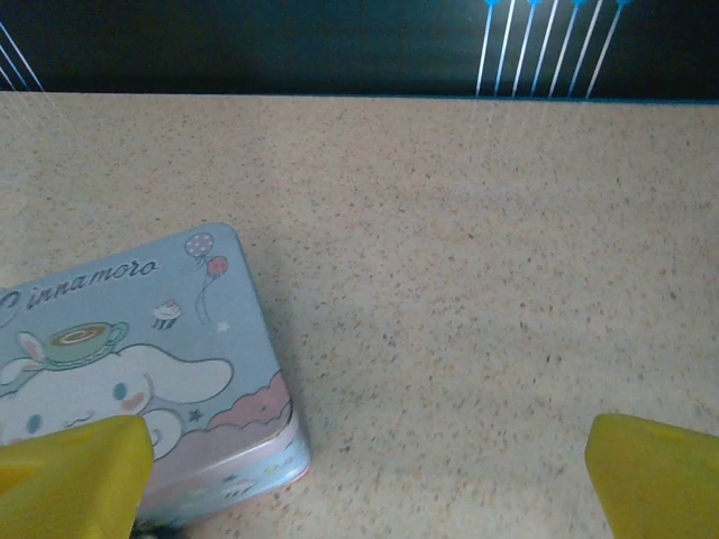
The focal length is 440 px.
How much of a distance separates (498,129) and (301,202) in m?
0.196

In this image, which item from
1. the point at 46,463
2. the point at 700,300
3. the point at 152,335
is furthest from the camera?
the point at 700,300

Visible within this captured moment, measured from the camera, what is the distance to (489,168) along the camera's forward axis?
0.372 metres

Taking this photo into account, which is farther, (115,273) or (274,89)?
(274,89)

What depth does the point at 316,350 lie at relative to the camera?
277 millimetres

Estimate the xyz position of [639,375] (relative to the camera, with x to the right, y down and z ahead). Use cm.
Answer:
(16.3, 6.0, 25.5)

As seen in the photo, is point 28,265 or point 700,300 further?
point 28,265

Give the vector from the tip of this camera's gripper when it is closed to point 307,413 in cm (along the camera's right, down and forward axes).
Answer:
(-3.2, 4.6, 16.0)

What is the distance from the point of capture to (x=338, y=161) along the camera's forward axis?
1.277ft

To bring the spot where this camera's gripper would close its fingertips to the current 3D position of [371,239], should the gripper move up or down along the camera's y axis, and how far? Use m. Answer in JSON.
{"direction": "up", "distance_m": 0.060}

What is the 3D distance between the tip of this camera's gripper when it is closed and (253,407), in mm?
99

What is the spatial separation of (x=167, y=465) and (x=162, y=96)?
430 mm

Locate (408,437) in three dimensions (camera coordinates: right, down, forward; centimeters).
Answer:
(2.6, 9.0, 24.2)

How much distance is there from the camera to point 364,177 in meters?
0.374

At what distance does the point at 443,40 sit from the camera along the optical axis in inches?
16.62

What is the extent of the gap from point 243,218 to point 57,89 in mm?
358

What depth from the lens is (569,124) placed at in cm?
40.5

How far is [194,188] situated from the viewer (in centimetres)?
37.8

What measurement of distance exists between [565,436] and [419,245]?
0.156m

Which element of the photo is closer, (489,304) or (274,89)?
(489,304)

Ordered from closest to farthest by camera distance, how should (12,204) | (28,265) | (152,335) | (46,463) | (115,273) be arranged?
(46,463) → (152,335) → (115,273) → (28,265) → (12,204)

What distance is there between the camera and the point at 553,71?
0.431m

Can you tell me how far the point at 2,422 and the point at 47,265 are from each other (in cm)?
19.1

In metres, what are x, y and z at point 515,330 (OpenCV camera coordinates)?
(0.097, 0.036, 0.278)

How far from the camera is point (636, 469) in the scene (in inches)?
3.08

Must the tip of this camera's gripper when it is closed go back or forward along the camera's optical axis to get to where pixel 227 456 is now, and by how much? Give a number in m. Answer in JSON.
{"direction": "forward", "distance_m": 0.075}

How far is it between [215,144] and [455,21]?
0.253m
